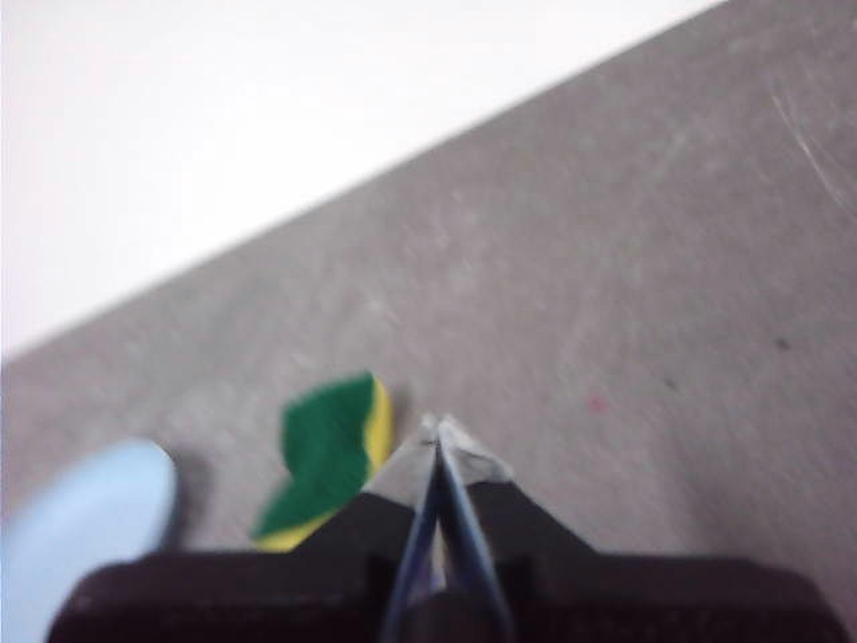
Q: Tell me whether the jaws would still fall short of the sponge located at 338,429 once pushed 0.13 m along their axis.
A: Yes
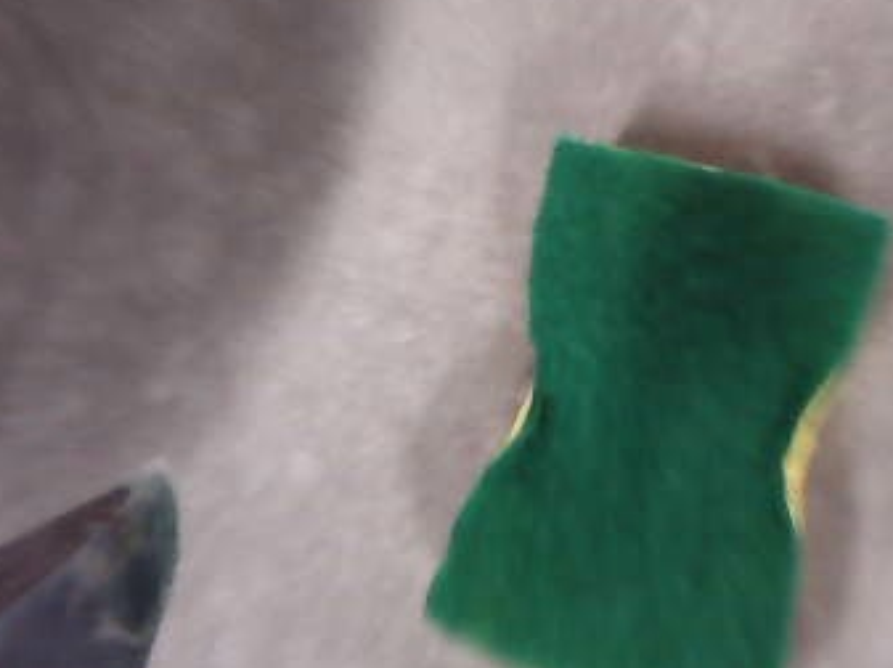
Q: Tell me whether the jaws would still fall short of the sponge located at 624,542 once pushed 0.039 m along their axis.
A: Yes
